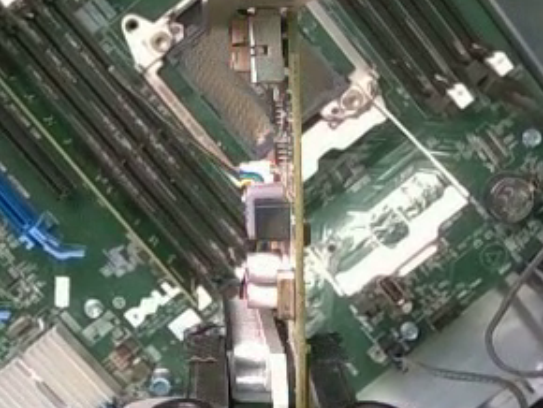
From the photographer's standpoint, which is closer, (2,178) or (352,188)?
(2,178)

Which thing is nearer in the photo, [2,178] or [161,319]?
[2,178]

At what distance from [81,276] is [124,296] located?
0.068ft

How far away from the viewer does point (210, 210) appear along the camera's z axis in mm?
315

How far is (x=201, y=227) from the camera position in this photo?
1.037 feet

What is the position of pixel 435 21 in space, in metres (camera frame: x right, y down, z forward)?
(0.068, -0.076, 0.308)

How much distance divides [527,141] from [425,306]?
0.278 ft

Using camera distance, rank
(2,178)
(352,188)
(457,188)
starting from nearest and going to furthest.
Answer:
(457,188), (2,178), (352,188)

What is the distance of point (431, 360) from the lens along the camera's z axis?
349 mm

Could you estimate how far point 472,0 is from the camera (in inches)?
12.21

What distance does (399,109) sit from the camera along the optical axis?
1.039 ft

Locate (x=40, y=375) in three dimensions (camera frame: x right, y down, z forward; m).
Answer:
(-0.100, 0.074, 0.319)

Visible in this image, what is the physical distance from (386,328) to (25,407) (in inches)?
6.39

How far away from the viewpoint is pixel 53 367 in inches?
12.50

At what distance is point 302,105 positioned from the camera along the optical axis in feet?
1.021

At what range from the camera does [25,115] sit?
11.80 inches

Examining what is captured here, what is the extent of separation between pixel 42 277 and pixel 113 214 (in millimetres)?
43

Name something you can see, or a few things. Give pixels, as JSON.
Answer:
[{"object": "gpu", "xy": [270, 242]}, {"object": "CPU socket", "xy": [221, 73]}]
